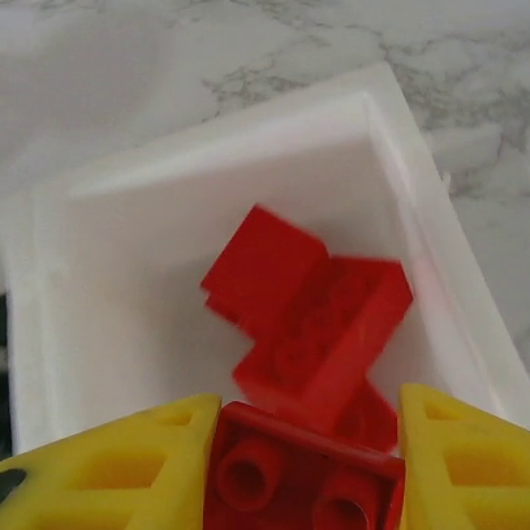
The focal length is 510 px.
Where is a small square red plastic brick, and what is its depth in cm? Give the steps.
Pixel: (251, 283)
Edges: (229, 321), (294, 226)
Size in pixels = sqrt((294 - 229)^2 + (321 - 226)^2) = 115 px
Real size ≈ 4.2 cm
Distance from the camera = focal length * real size / size in pixels = 510 * 4.2 / 115 = 18.6 cm
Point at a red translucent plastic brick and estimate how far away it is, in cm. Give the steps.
Pixel: (306, 367)
Edges: (289, 309), (371, 362)
Size in pixels = sqrt((371 - 289)^2 + (362 - 309)^2) = 98 px
Real size ≈ 3.3 cm
Distance from the camera = focal length * real size / size in pixels = 510 * 3.3 / 98 = 17.2 cm
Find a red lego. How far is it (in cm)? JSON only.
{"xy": [280, 477], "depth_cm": 8.0}
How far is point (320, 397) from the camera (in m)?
0.16
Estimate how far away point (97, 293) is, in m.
0.16
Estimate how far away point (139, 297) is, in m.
0.20
